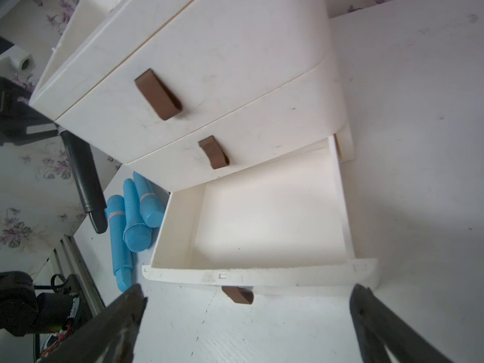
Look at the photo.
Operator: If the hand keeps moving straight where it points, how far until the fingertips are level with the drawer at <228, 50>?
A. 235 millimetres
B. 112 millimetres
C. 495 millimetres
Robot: B. 112 millimetres
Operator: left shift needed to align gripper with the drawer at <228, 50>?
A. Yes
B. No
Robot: A. Yes
